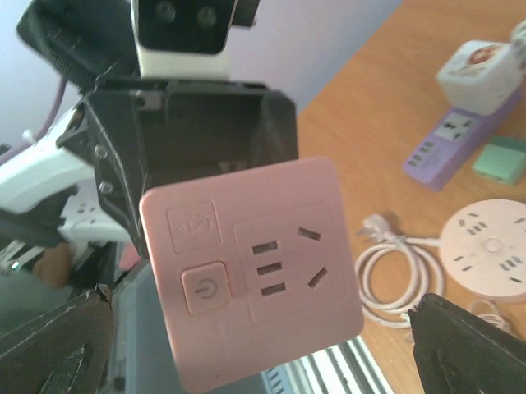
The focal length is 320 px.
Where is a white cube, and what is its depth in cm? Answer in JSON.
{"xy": [481, 75], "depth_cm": 33.5}
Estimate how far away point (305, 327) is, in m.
0.097
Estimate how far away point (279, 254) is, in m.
0.094
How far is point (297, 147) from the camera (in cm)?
17.0
